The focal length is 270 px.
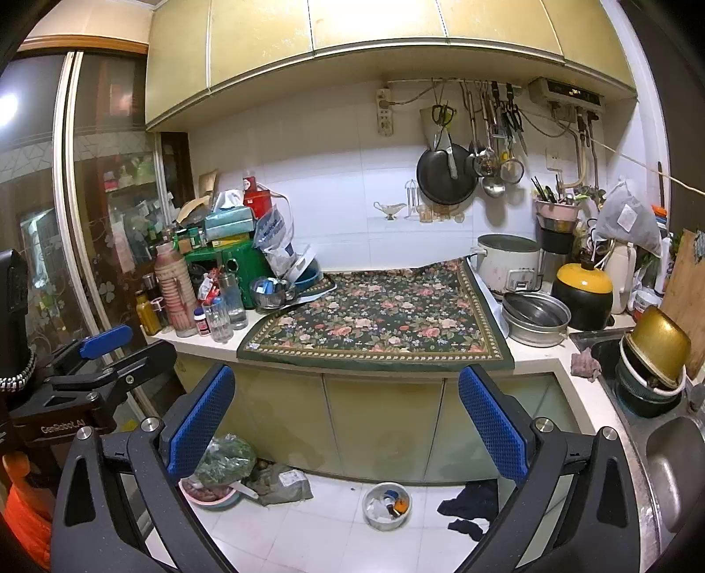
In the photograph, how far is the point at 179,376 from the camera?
891mm

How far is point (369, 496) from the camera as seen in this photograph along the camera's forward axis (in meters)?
0.796

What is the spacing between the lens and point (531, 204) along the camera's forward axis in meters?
0.848

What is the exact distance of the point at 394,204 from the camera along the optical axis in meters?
0.989

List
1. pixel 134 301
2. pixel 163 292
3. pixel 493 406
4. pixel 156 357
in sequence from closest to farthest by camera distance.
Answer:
1. pixel 493 406
2. pixel 156 357
3. pixel 163 292
4. pixel 134 301

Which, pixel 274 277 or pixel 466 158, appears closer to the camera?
pixel 466 158

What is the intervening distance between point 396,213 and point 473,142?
1.333ft

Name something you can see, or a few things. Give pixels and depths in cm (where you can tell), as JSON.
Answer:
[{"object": "dark rag", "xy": [471, 507], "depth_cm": 73.3}, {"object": "crumpled grey bag", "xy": [282, 482], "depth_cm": 91.7}, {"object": "white tiled floor", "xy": [308, 529]}]

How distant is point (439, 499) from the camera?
32.17 inches

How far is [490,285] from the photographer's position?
80.2cm

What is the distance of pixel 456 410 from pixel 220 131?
1.424 metres

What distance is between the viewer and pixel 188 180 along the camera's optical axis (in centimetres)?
111.0

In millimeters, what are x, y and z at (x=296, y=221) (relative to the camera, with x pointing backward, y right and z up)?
(-1100, -205, 292)

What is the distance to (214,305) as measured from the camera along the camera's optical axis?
0.734m

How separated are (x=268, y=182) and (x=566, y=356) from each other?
1216 mm

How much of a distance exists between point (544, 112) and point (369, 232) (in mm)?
908

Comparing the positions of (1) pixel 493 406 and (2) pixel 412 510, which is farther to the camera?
(2) pixel 412 510

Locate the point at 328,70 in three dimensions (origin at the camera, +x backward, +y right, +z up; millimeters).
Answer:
(-667, -57, 719)
